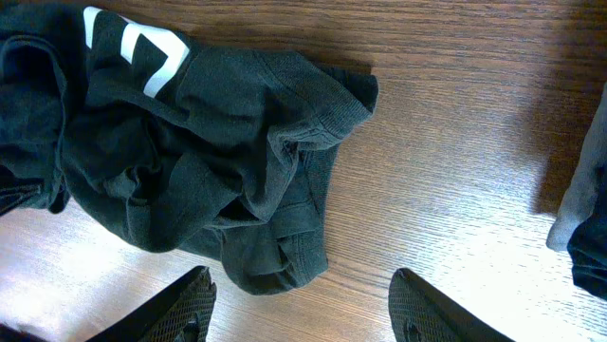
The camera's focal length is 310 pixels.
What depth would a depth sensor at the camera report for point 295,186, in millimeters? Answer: 213 mm.
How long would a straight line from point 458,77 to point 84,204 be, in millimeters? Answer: 250 mm.
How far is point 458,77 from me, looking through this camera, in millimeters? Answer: 171 mm.
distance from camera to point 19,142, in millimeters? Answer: 243 mm.
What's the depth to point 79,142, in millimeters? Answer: 214 mm.
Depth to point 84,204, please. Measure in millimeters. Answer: 209 mm.
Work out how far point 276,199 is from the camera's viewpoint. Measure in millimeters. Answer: 191 mm.
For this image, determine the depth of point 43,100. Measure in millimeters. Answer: 234 mm.
